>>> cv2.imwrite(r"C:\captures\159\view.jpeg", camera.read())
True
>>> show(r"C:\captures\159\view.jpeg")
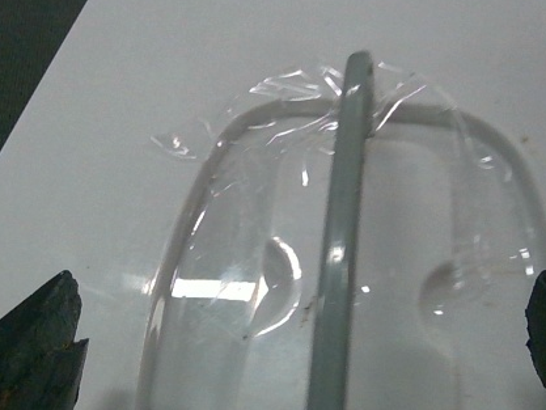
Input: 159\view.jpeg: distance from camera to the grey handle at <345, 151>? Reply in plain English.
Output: The grey handle at <345, 151> has a depth from the camera of 11.2 cm.
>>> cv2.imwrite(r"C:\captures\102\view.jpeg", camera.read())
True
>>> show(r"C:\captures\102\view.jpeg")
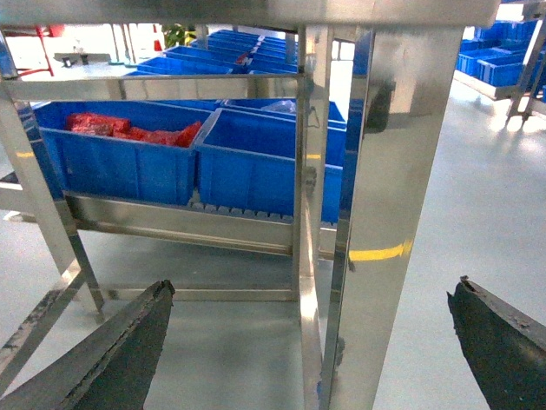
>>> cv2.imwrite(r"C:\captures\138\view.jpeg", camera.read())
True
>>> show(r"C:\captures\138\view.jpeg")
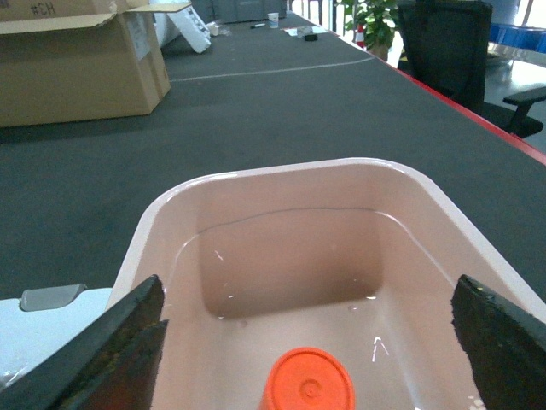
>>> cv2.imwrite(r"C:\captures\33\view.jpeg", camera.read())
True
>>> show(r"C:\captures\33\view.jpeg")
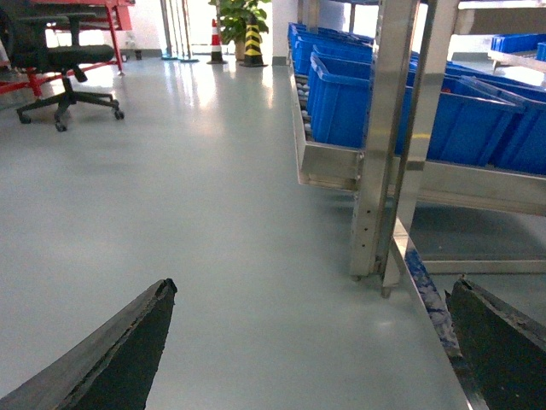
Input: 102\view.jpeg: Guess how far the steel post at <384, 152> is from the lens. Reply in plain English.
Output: The z-distance from the camera to the steel post at <384, 152> is 16.5 cm.
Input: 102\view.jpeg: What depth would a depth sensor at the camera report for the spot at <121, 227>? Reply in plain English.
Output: As far as I can tell, the spot at <121, 227> is 93.3 cm from the camera.
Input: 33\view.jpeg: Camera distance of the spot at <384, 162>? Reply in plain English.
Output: In camera coordinates, the spot at <384, 162> has a depth of 73.3 cm.
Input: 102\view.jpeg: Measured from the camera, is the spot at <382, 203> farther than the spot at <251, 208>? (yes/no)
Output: no
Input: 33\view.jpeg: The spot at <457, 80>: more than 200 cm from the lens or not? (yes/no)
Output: no
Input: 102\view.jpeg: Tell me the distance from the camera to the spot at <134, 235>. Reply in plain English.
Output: The z-distance from the camera to the spot at <134, 235> is 94.3 cm.
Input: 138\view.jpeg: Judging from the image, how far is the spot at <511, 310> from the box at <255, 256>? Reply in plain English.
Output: The straight-line distance between the spot at <511, 310> and the box at <255, 256> is 27.5 cm.
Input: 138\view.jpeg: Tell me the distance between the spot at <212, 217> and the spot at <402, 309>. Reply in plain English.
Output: A string stretched from the spot at <212, 217> to the spot at <402, 309> would measure 19.7 cm.
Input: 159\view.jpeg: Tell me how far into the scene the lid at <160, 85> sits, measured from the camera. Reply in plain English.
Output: Looking through the camera, the lid at <160, 85> is about 16.7 cm away.
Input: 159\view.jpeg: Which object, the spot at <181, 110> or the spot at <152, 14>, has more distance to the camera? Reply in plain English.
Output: From the camera's viewpoint, the farther of the spot at <181, 110> and the spot at <152, 14> is the spot at <152, 14>.
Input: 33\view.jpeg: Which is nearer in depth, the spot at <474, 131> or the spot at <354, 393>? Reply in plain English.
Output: Between the spot at <474, 131> and the spot at <354, 393>, the one that comes first in depth is the spot at <354, 393>.
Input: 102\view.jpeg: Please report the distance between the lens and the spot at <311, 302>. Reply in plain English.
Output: The estimated depth of the spot at <311, 302> from the camera is 78.3 cm.
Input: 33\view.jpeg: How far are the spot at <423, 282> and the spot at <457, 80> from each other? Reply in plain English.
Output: The estimated distance from the spot at <457, 80> to the spot at <423, 282> is 72.8 cm.
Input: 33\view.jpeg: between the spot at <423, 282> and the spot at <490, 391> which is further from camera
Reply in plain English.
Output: Of the spot at <423, 282> and the spot at <490, 391>, the one farther from the camera is the spot at <423, 282>.
